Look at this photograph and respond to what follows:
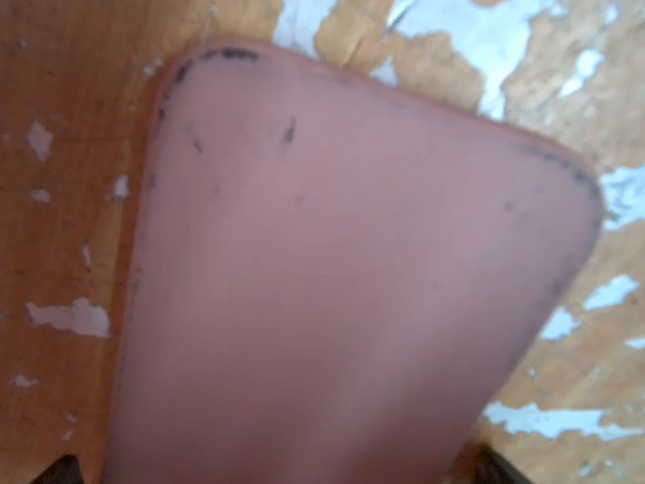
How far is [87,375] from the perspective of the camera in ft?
0.29

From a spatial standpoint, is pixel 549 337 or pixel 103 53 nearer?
pixel 103 53

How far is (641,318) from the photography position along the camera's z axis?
0.09m

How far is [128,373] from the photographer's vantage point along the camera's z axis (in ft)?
0.26

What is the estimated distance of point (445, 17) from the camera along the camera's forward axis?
0.217 feet

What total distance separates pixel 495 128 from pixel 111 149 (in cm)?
6.7

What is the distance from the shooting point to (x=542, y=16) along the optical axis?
6.7cm

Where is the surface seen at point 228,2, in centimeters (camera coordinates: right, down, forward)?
(-1.6, -3.6, 6.3)

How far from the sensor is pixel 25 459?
0.10 meters

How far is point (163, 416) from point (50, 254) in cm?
4.1

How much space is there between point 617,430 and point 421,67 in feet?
0.29

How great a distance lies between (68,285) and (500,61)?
9.3cm

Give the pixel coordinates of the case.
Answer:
(310,288)

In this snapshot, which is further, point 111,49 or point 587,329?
point 587,329

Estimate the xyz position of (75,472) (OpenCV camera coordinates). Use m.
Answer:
(-0.061, 0.053, 0.088)

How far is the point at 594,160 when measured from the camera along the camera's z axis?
75mm

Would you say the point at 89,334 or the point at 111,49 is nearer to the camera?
the point at 111,49

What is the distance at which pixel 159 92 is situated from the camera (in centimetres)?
6.1
